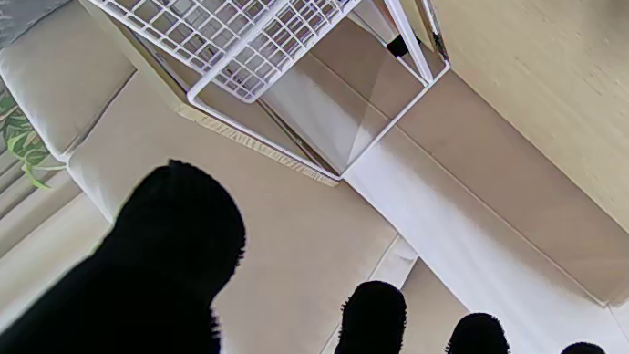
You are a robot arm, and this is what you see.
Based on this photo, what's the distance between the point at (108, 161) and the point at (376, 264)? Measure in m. Estimated: 0.31 m.
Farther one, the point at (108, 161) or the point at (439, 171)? It's the point at (108, 161).
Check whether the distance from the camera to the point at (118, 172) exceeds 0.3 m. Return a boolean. True
